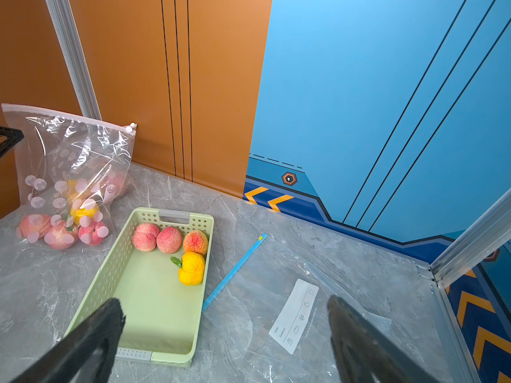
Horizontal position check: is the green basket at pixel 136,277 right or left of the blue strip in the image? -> left
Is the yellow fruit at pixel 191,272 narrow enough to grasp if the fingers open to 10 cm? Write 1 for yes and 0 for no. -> 1
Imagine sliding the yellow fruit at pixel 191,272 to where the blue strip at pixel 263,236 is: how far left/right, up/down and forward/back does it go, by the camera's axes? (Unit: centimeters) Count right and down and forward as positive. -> 18.7, -4.1, 15.5
